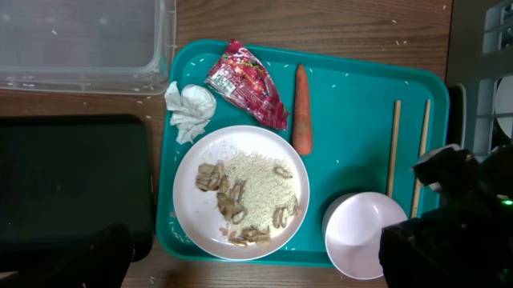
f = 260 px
Someone behind the camera has a finger on the white tissue. Should I tell them to slide it right or left to reach the orange carrot?
A. left
B. right
-> B
To slide the orange carrot horizontally in the image until it touches the white tissue, which way does the orange carrot move, right or left?
A. left
B. right
-> A
Scanning upward from the bottom edge of the image, which of the orange carrot or the crinkled red snack wrapper do you hit last?
A. the crinkled red snack wrapper
B. the orange carrot
-> A
